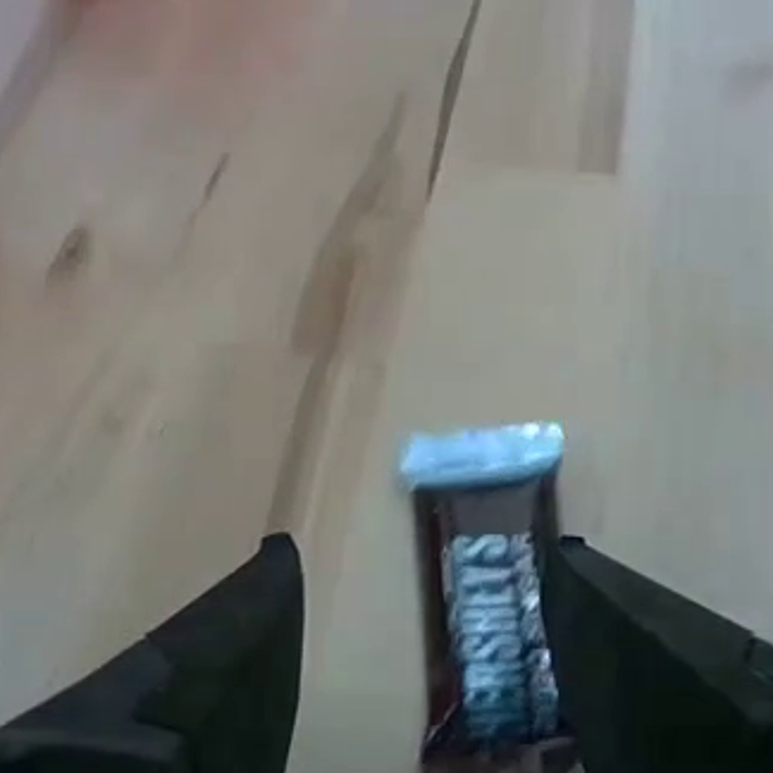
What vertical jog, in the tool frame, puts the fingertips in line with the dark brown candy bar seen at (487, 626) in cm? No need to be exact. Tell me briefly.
Estimate: 2 centimeters down.
